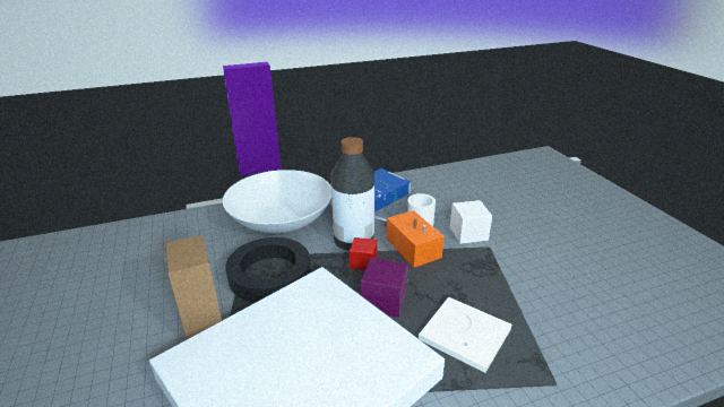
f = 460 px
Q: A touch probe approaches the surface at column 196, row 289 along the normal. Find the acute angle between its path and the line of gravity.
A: 90 degrees
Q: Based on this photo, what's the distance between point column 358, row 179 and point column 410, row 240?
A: 11.3 cm
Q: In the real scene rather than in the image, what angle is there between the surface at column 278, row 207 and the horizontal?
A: 2 degrees
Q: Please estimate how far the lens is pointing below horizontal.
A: 31 degrees
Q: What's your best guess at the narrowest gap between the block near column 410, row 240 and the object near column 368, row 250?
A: 3.5 cm
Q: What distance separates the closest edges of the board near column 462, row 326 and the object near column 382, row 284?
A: 3.7 cm
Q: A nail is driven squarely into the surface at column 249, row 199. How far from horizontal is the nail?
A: 46 degrees
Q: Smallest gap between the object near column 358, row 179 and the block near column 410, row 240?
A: 1.9 cm
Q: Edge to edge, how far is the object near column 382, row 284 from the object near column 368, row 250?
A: 3.0 cm
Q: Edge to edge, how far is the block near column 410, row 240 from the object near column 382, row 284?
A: 5.4 cm
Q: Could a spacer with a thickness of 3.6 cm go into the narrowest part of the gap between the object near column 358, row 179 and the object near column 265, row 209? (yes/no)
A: no
